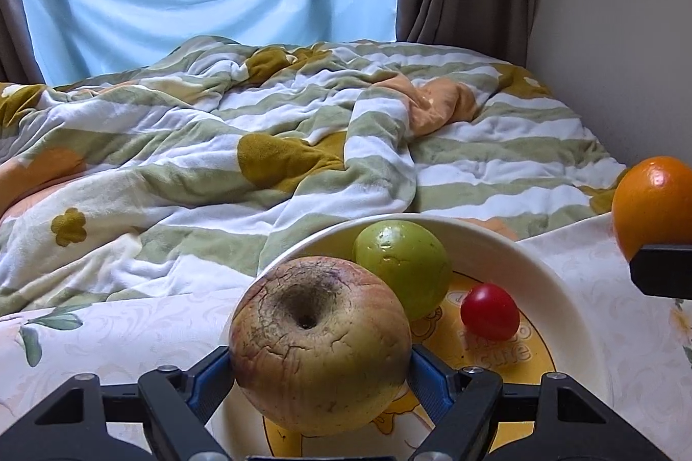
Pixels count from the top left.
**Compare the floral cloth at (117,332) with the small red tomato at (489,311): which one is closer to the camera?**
The small red tomato, I think.

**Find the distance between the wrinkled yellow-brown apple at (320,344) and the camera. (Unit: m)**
0.12 meters or so.

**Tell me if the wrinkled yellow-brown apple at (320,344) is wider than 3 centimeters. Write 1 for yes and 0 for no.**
1

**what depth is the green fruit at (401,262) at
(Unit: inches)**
Looks like 7 inches.

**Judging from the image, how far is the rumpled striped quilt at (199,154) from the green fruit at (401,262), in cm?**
It's about 48 centimeters.

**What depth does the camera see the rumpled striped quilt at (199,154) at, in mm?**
Its depth is about 562 millimeters.

